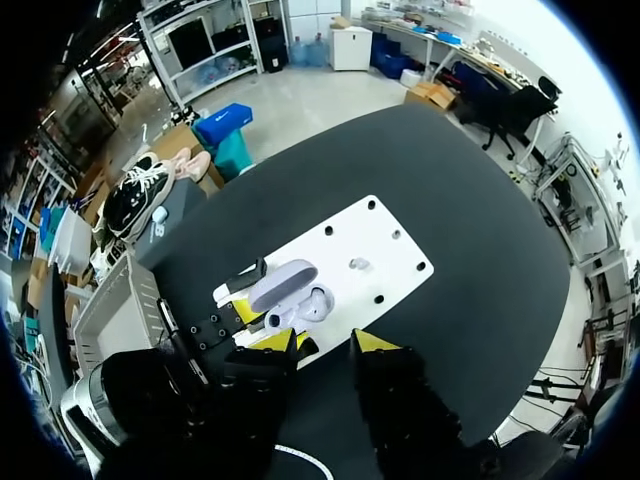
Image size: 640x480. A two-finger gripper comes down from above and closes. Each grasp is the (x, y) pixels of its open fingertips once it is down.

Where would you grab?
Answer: [[352, 279], [362, 256]]

